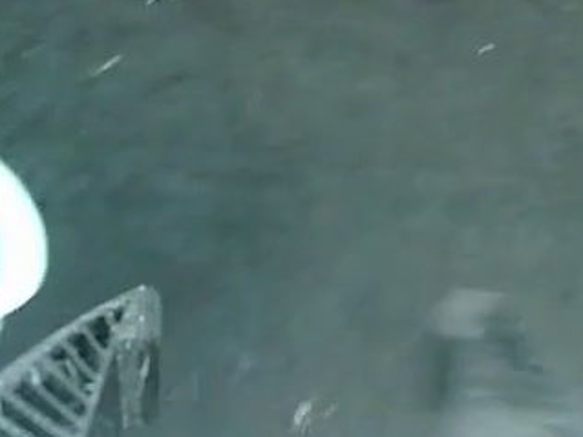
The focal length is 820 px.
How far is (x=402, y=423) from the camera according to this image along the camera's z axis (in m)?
0.193

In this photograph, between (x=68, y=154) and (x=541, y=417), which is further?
(x=68, y=154)

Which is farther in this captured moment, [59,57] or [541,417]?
[59,57]

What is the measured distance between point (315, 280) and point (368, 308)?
0.014 m

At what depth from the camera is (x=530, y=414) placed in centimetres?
10.5

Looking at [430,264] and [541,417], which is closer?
[541,417]

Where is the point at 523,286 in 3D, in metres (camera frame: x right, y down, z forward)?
(0.054, 0.016, 0.199)

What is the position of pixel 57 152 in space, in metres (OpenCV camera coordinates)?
(-0.062, -0.017, 0.213)

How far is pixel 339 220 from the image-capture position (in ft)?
0.673

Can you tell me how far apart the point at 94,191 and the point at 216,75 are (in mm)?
44

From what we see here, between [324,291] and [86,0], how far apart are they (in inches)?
4.06

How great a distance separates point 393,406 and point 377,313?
0.022 metres

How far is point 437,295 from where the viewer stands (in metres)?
0.199

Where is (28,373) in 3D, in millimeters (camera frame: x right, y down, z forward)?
(-35, 21, 109)

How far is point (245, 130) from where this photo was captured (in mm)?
212

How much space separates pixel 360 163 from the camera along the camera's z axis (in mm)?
208

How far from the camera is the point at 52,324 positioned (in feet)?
0.661

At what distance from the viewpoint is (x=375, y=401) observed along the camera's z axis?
195 millimetres

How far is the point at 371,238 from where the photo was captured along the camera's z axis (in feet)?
0.668

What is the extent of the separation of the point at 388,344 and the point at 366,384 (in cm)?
1.1

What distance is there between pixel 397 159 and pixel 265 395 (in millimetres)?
66
